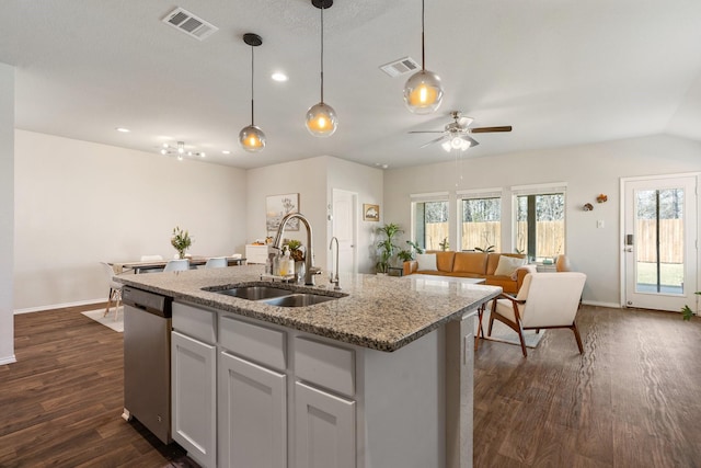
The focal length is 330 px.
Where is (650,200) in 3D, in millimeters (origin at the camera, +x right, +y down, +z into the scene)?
(4729, -536, 5254)

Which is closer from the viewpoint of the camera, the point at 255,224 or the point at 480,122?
the point at 480,122

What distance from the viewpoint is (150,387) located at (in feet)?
6.29

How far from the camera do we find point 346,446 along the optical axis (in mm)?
1049

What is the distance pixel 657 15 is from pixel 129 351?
420 cm

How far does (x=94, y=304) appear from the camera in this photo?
5.59 meters

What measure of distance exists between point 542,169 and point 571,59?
11.8ft

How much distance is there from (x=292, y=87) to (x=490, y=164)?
467 centimetres

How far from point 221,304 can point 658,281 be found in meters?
6.59

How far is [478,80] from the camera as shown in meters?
3.32

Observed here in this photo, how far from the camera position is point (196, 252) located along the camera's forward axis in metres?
6.96

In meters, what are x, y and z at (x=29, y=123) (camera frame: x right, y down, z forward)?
(-4.46, -1.53, 4.61)

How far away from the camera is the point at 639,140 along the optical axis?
5.31 m

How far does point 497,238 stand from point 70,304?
7.68m

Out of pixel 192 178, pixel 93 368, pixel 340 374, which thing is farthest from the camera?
pixel 192 178

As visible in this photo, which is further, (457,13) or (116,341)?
(116,341)

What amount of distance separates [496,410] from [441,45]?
2.79 metres

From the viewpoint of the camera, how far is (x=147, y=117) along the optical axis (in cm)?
440

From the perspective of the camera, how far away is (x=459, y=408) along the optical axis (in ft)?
4.79

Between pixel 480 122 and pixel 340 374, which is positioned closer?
pixel 340 374

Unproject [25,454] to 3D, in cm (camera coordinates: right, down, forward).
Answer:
(-179, 121, 183)

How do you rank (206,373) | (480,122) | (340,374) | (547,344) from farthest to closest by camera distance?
(480,122), (547,344), (206,373), (340,374)

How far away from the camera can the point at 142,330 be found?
6.49ft
